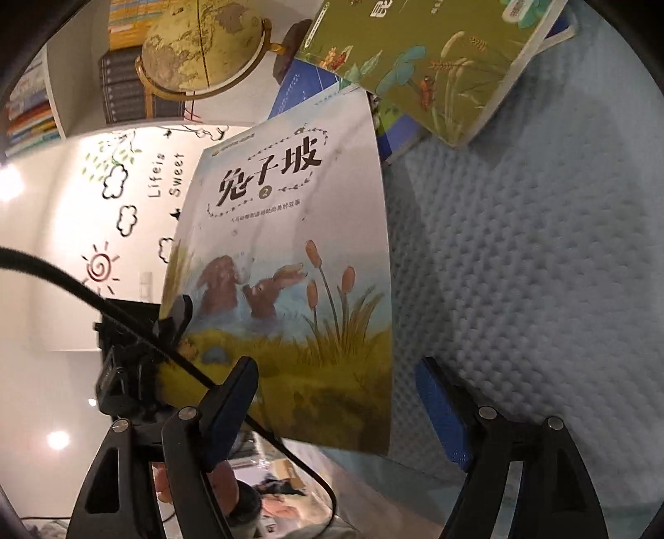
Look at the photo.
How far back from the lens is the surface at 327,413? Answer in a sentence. The distance between the lens and the surface at 327,413 is 4.3 inches.
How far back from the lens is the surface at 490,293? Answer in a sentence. The distance between the lens and the surface at 490,293 is 3.0 inches.
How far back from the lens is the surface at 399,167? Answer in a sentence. The distance between the lens and the surface at 399,167 is 4.2 inches.
